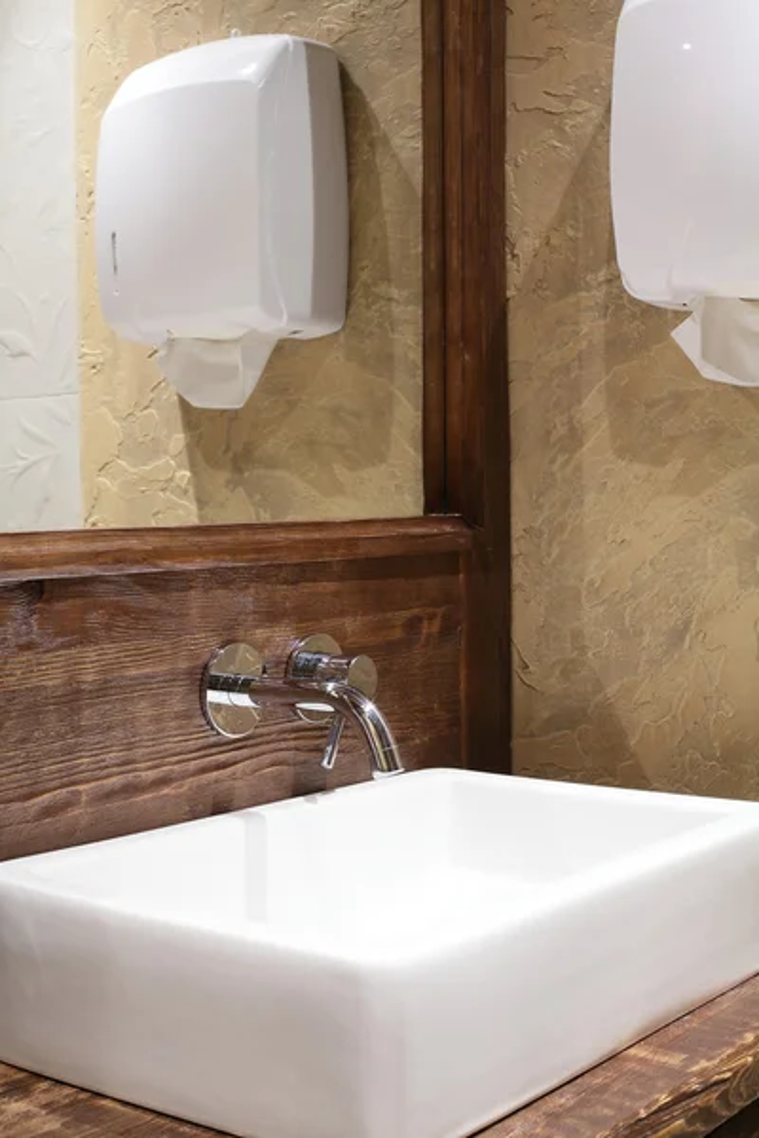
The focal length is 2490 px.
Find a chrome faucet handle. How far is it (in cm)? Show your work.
Pixel: (333, 672)
Opposite edges: (325, 634), (333, 769)
Apparent size = √((333 − 325)² + (769 − 634)²) = 135 px
Actual size ≈ 9.3 cm
Depth = focal length × actual size / apparent size = 2490 × 9.3 / 135 = 171.5 cm
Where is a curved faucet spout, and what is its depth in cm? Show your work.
Pixel: (342, 706)
Opposite edges: (251, 679), (397, 746)
Apparent size = √((397 − 251)² + (746 − 679)²) = 161 px
Actual size ≈ 10.5 cm
Depth = focal length × actual size / apparent size = 2490 × 10.5 / 161 = 162.4 cm
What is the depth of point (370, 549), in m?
1.80
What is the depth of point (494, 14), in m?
1.93
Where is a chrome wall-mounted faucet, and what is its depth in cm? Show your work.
Pixel: (302, 693)
Opposite edges: (203, 672), (384, 717)
Apparent size = √((384 − 203)² + (717 − 672)²) = 187 px
Actual size ≈ 12.4 cm
Depth = focal length × actual size / apparent size = 2490 × 12.4 / 187 = 165.1 cm
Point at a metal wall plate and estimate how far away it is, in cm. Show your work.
Pixel: (232, 691)
Opposite edges: (228, 738), (236, 643)
Apparent size = √((236 − 228)² + (738 − 643)²) = 95 px
Actual size ≈ 6.4 cm
Depth = focal length × actual size / apparent size = 2490 × 6.4 / 95 = 167.7 cm
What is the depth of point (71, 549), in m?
1.56
